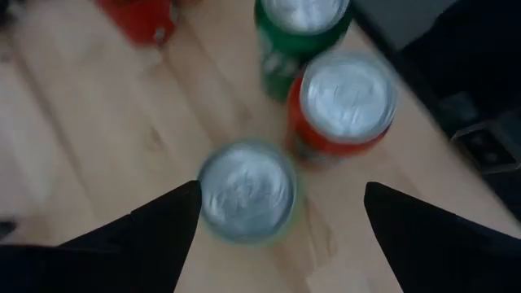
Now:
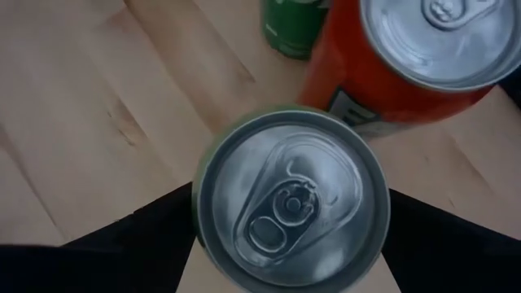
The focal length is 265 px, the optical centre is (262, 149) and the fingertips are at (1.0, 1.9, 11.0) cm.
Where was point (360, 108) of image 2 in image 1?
[309, 148]
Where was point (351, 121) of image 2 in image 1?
[307, 155]
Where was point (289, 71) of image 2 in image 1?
[278, 112]
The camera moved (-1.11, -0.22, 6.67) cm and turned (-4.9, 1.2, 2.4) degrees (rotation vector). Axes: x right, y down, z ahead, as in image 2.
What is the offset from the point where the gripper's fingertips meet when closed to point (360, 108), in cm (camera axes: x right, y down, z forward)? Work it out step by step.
Match in image 1: (309, 148)
Lens distortion: small
Without the rotation = (309, 148) rotated by (4.9, -1.2, -2.4) degrees = (303, 123)
Disparity in x = 303 - 360 = -57 px
Pixels from centre = 303 - 262 = 41 px
Depth = (focal length * move right - pixels from centre * move ahead) / disparity = (265 * (-1.11) - 41 * 6.67) / (-57) = (-294.15 - 273.47) / (-57) = -567.62 / (-57) = 10.0 cm
Right of the camera = (x - centre x) * depth / focal length = (360 - 262) * 10.0 / 265 = 3.7 cm
Down from the camera = (y - centre y) * depth / focal length = (108 - 149) * 10.0 / 265 = -1.5 cm
Offset = (right, down, depth) - fingertips = (3.7, -1.5, 10.0) - (1.0, 1.9, 11.0) = (2.7, -3.4, -1.0) cm
Would closing now pinch that exact spot? no
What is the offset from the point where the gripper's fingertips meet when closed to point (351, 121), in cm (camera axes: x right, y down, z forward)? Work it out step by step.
Match in image 1: (307, 155)
Lens distortion: small
Without the rotation = (307, 155) rotated by (4.9, -1.2, -2.4) degrees = (301, 131)
Disparity in x = 301 - 351 = -50 px
Pixels from centre = 301 - 262 = 39 px
Depth = (focal length * move right - pixels from centre * move ahead) / disparity = (265 * (-1.11) - 39 * 6.67) / (-50) = (-294.15 - 260.13) / (-50) = -554.28 / (-50) = 11.1 cm
Right of the camera = (x - centre x) * depth / focal length = (351 - 262) * 11.1 / 265 = 3.7 cm
Down from the camera = (y - centre y) * depth / focal length = (121 - 149) * 11.1 / 265 = -1.2 cm
Offset = (right, down, depth) - fingertips = (3.7, -1.2, 11.1) - (1.0, 1.9, 11.0) = (2.7, -3.1, 0.1) cm
Would closing now pinch that exact spot? no
